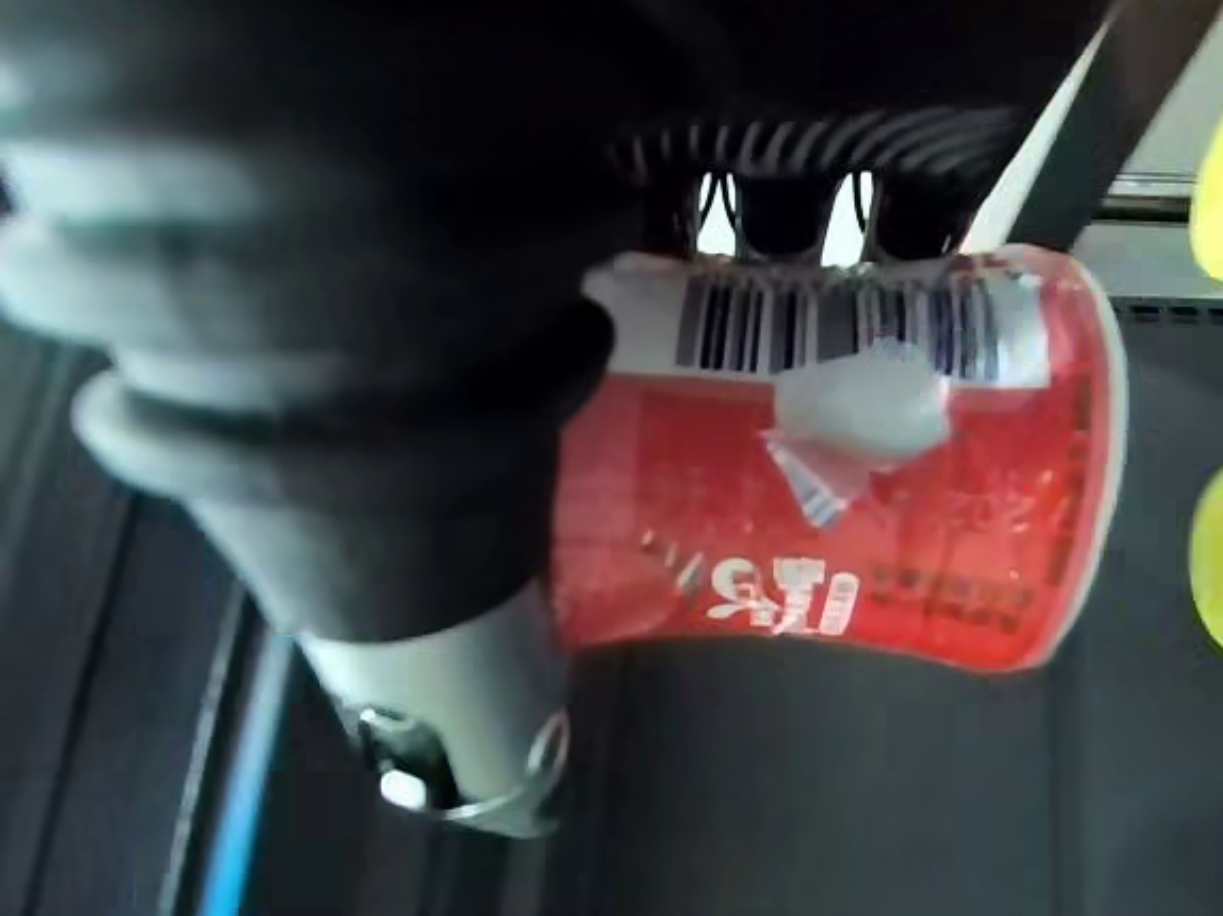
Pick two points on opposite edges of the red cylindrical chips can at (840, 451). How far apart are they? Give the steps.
Actual size ≈ 5.3 cm
Endpoints: (831, 641), (850, 267)
Size in pixels = √((850 − 831)² + (641 − 267)²) = 374 px
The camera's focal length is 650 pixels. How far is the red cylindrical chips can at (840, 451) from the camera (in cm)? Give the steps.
Depth = focal length × actual size / size in pixels = 650 × 5.3 / 374 = 9.2 cm
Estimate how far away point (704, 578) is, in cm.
8.7
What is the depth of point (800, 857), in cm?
40.4
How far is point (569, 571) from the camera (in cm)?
8.5
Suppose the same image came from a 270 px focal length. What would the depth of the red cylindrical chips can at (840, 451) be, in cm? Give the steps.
Depth = focal length × actual size / size in pixels = 270 × 5.3 / 374 = 3.8 cm
